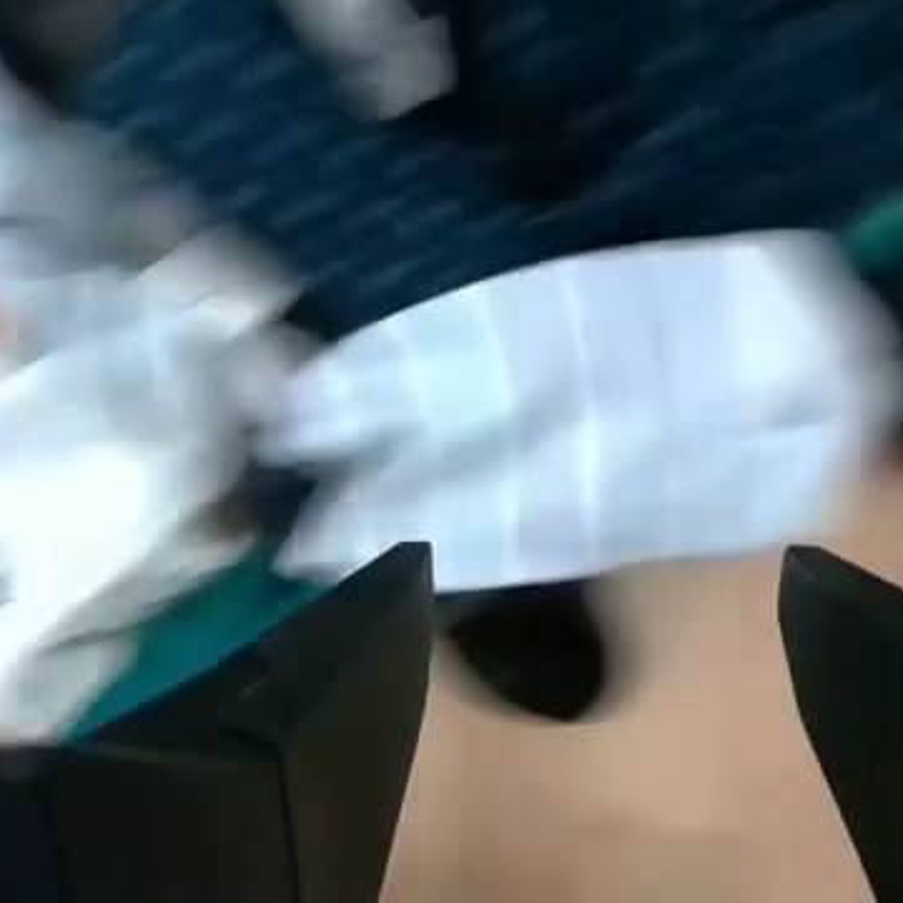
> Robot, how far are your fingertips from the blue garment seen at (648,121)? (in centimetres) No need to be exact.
15 centimetres
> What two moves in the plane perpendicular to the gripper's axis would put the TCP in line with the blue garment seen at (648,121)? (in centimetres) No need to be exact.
2 centimetres to the right / 6 centimetres up
